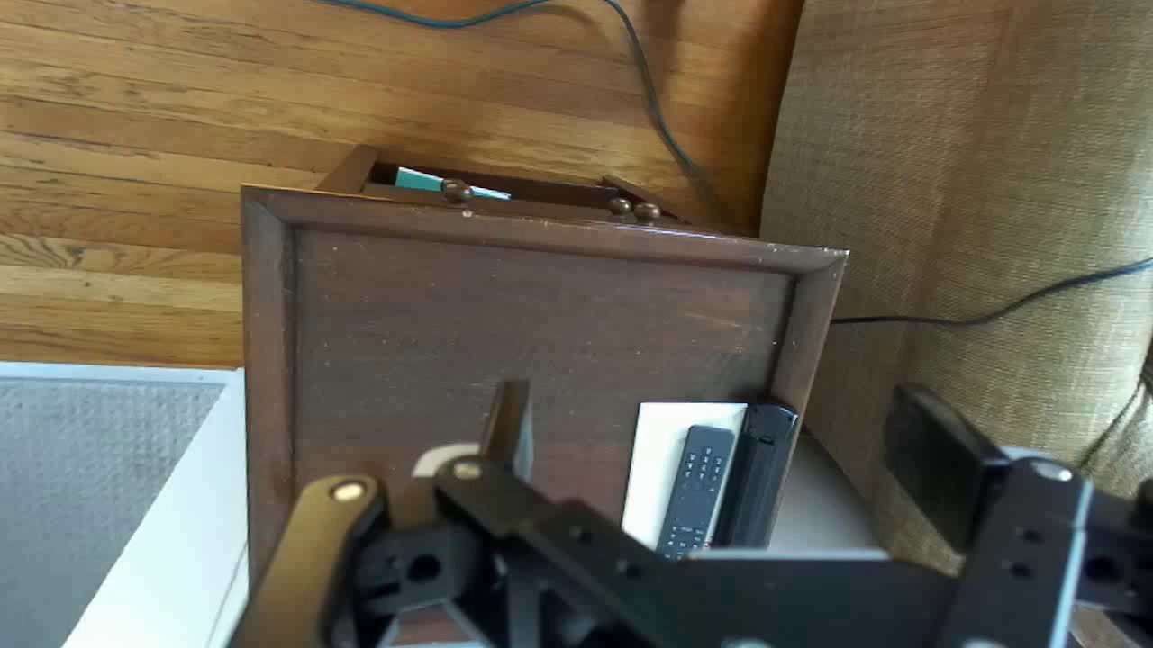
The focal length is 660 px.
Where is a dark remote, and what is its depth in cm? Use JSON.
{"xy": [697, 485], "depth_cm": 62.7}
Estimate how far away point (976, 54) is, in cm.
75.2
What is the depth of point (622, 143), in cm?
122.3
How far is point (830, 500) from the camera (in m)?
0.94
